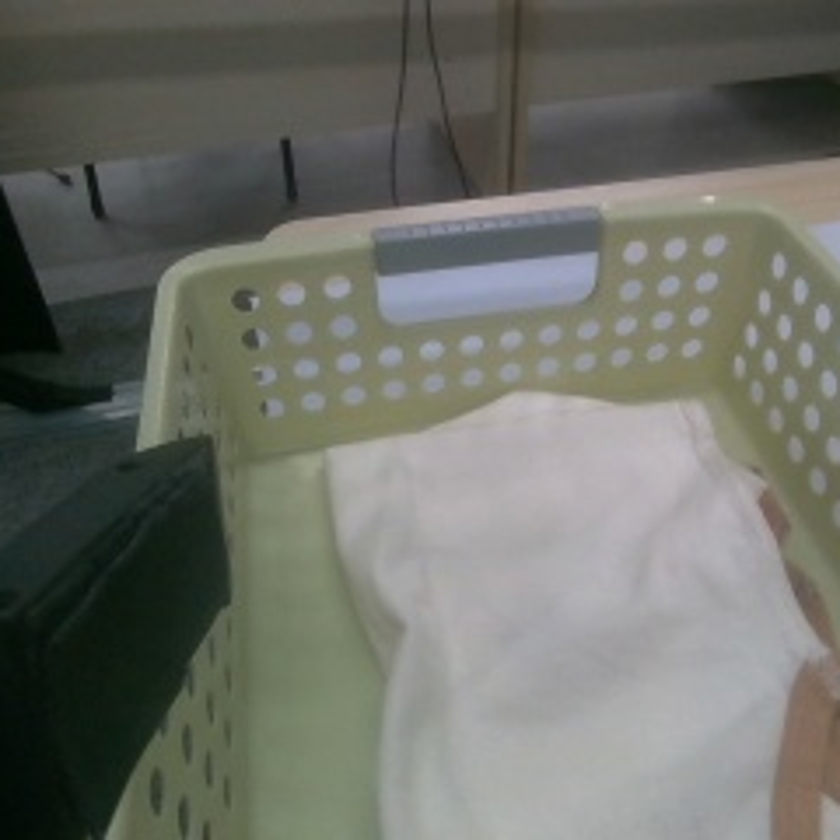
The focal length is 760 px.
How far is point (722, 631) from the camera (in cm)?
22.2
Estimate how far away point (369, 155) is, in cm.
169.9
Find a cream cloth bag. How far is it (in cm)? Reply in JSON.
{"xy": [568, 579], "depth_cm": 23.8}
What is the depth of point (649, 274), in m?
0.276
